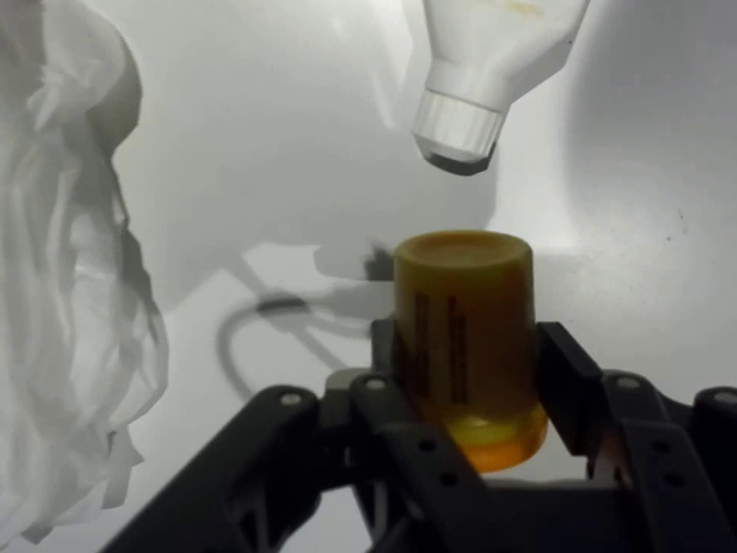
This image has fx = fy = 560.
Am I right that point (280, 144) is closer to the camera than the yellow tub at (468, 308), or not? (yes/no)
no

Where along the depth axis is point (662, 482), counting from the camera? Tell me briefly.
It's about 0.088 m away.

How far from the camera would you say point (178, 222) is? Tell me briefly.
0.261 m, roughly.

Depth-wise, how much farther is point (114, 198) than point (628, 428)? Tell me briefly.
I'd say 0.146 m.

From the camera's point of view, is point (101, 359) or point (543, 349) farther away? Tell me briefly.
I think point (101, 359).

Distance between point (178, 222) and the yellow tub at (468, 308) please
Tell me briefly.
roughly 0.166 m

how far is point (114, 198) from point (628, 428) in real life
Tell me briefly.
roughly 0.224 m

